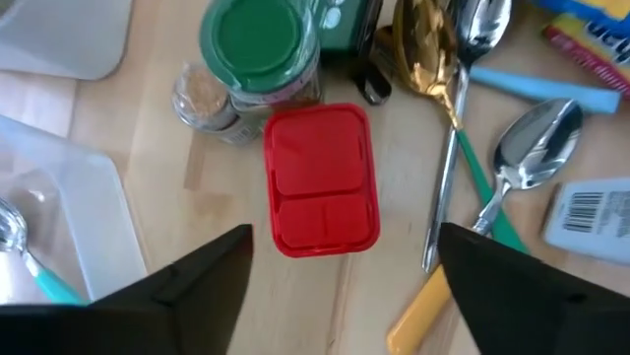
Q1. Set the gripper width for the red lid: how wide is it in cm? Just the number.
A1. 4.6

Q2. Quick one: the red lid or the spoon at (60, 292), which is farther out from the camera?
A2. spoon

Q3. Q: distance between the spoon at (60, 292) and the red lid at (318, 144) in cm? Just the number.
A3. 20.7

